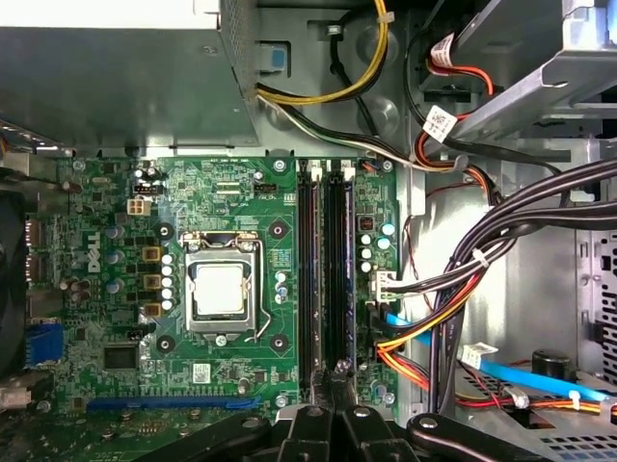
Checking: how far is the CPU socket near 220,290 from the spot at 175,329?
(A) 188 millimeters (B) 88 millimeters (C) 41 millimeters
(C) 41 millimeters
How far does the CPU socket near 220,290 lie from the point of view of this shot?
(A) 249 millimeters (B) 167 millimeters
(A) 249 millimeters
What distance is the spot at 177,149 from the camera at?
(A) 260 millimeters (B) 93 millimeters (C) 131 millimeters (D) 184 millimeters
(A) 260 millimeters
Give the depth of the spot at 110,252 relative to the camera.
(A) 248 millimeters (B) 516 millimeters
(A) 248 millimeters
